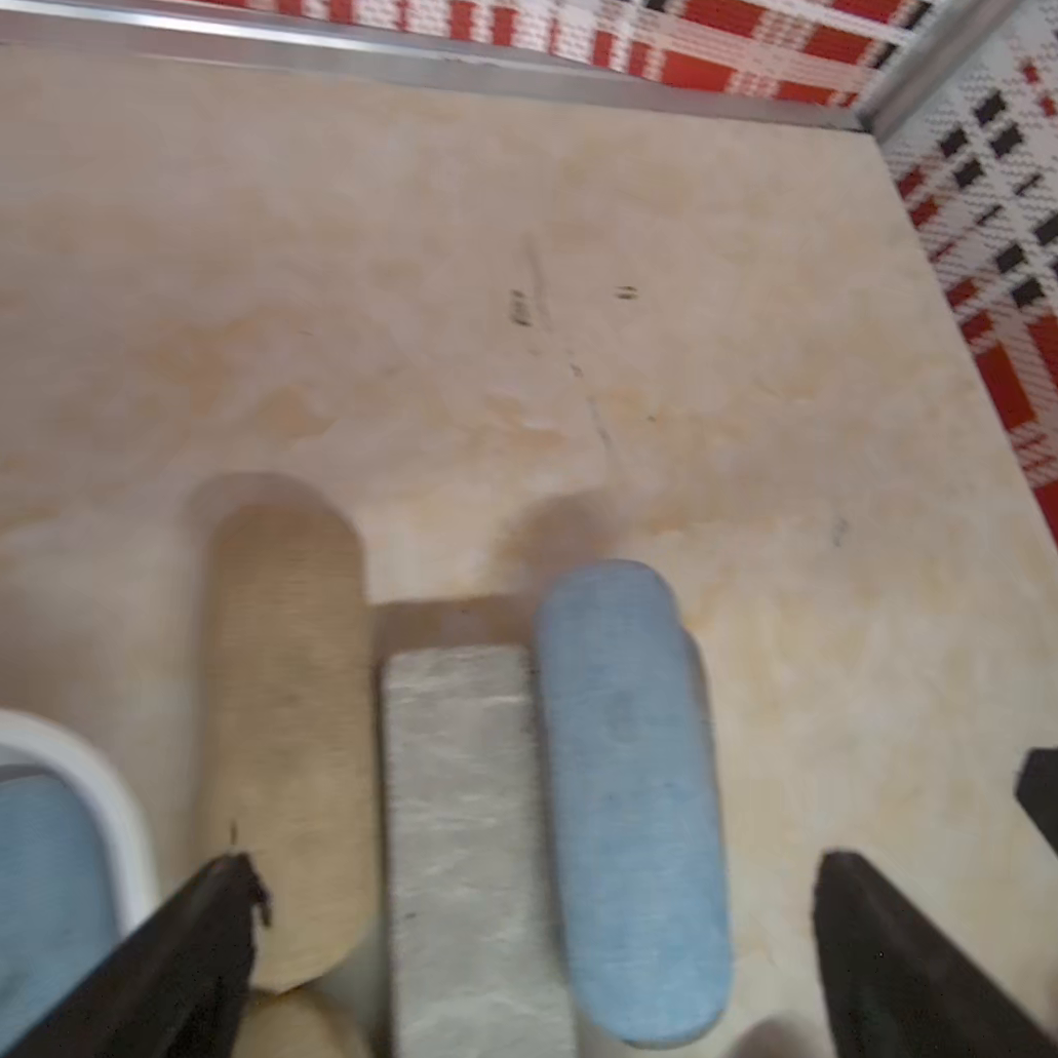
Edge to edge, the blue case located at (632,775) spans 62 mm.
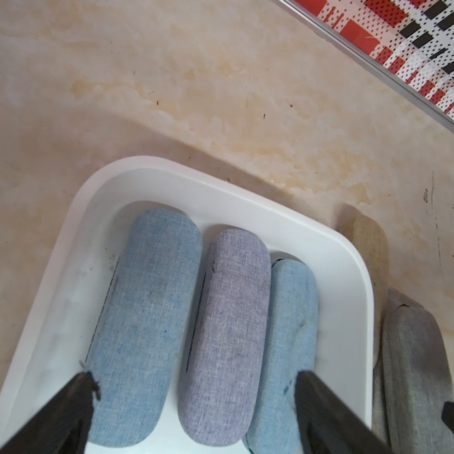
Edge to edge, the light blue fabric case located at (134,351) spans 61 mm.
